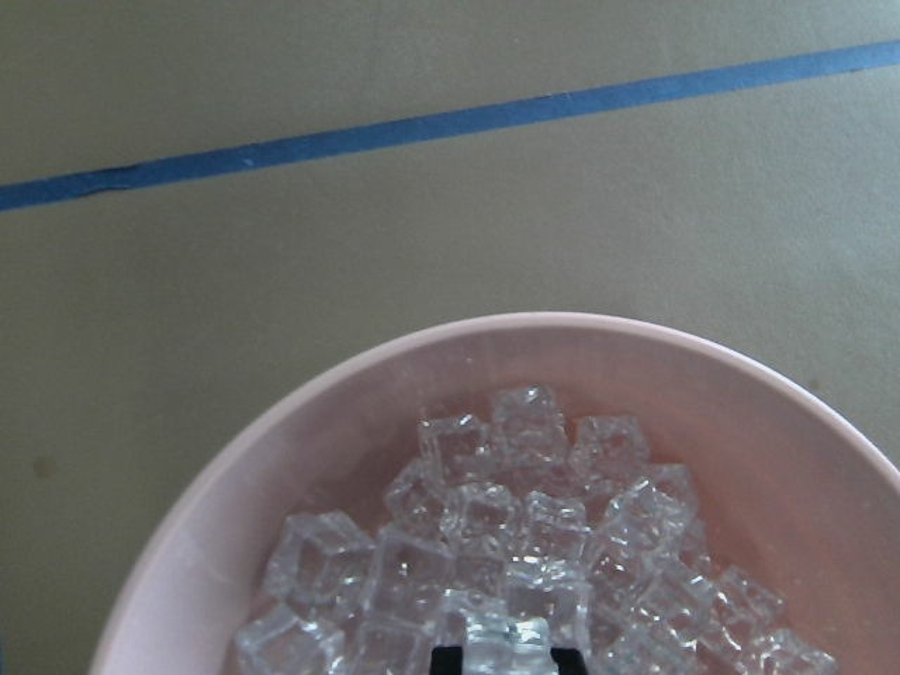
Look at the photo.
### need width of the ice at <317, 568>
roughly 2.7 cm

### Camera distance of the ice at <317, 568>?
roughly 19.2 cm

